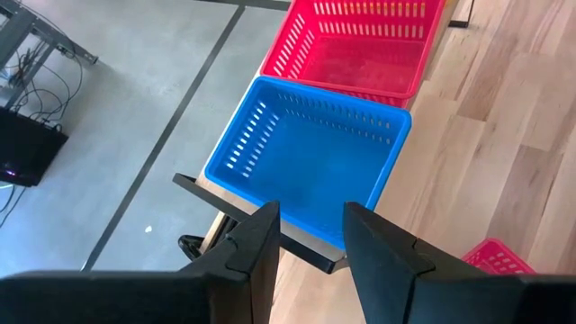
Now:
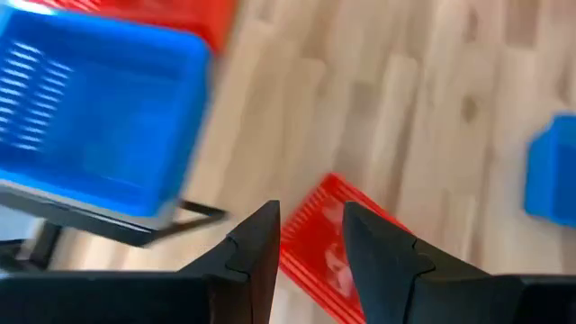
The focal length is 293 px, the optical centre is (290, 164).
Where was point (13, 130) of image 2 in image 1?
[242, 161]
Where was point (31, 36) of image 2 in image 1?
[268, 98]
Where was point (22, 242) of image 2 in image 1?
[203, 240]
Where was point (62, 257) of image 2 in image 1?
hidden
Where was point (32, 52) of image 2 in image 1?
[264, 108]
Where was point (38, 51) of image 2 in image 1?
[265, 107]
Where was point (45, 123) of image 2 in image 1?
[257, 158]
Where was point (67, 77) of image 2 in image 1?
[277, 126]
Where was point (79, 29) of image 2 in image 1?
[306, 96]
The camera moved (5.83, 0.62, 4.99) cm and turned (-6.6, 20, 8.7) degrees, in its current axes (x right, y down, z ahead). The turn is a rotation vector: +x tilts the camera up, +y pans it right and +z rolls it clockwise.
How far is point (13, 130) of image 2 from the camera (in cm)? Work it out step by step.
In image 1: (242, 161)
Lens distortion: small
With the camera's turn undone = (242, 161) rotated by (6.6, -20, -8.7) degrees = (122, 141)
Parallax in x = 122 - 13 = 109 px
Pixels from centre = 122 - 290 = -168 px
Depth = (focal length × move right - pixels from centre × move ahead) / parallax = (293 × 5.83 - (-168) × 4.99) / 109 = (1708.19 - (-838.32)) / 109 = 2546.51 / 109 = 23.4 cm
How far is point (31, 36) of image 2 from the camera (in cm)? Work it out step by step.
In image 1: (268, 98)
Lens distortion: small
With the camera's turn undone = (268, 98) rotated by (6.6, -20, -8.7) degrees = (141, 66)
Parallax in x = 141 - 31 = 110 px
Pixels from centre = 141 - 290 = -149 px
Depth = (focal length × move right - pixels from centre × move ahead) / parallax = (293 × 5.83 - (-149) × 4.99) / 110 = (1708.19 - (-743.51)) / 110 = 2451.7 / 110 = 22.3 cm
